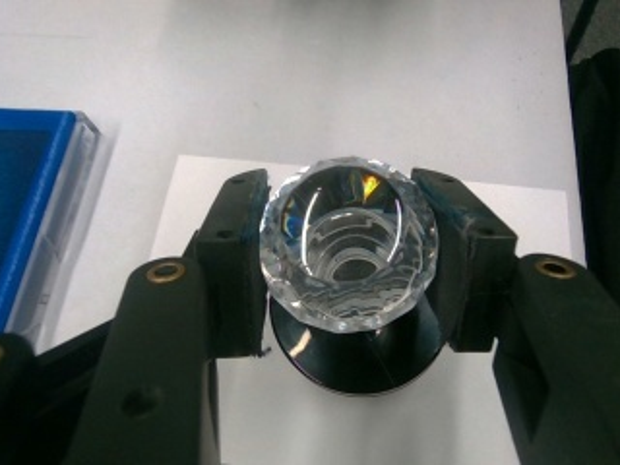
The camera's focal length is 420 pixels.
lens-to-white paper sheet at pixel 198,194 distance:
161 mm
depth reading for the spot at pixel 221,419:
132 mm
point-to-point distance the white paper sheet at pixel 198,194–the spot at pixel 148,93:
55 mm
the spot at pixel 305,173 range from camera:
104 mm
